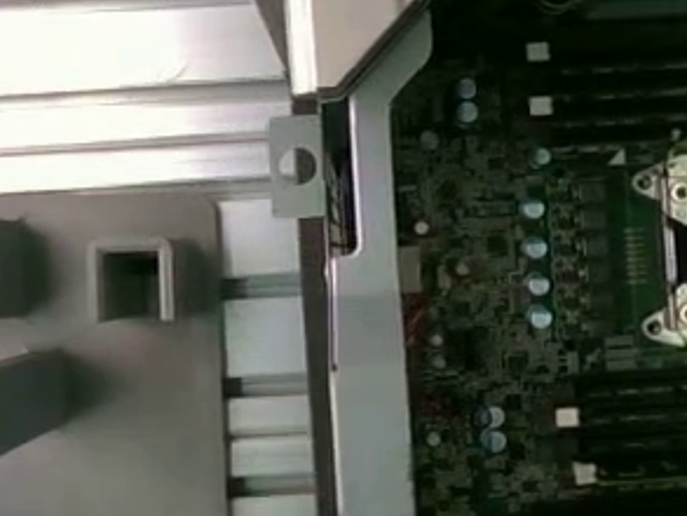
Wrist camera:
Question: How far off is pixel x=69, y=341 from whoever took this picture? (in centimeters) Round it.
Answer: about 37 cm

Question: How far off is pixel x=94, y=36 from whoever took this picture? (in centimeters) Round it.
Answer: about 38 cm

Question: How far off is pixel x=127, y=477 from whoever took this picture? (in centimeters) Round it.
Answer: about 37 cm

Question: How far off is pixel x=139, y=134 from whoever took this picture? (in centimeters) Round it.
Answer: about 38 cm

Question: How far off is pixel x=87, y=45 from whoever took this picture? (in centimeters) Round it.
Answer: about 38 cm

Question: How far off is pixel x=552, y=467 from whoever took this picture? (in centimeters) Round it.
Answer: about 35 cm

